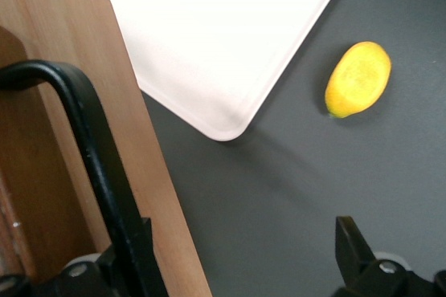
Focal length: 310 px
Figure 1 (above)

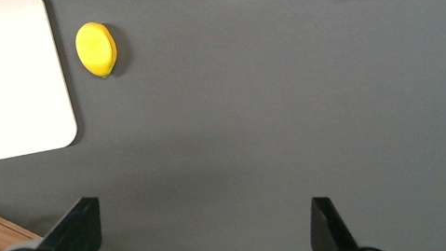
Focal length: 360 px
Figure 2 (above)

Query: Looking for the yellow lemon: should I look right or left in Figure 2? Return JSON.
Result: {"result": "left"}
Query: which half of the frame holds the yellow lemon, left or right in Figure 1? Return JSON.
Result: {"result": "right"}
